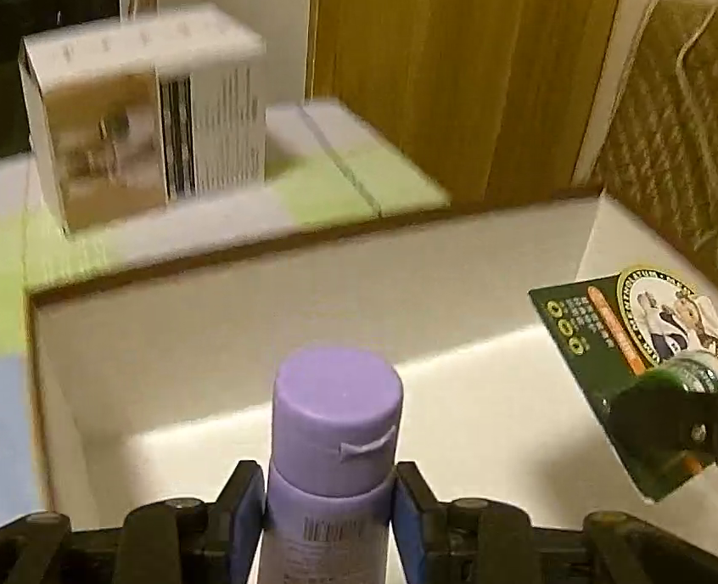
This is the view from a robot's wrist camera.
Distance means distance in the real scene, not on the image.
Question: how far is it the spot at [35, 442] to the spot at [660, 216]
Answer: approx. 82.2 cm

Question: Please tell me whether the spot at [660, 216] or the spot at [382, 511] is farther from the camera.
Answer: the spot at [660, 216]

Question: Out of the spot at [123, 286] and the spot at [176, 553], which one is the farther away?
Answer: the spot at [123, 286]

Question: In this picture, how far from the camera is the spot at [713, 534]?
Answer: approx. 30.3 cm

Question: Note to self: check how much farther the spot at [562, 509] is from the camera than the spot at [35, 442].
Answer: approx. 12.8 cm

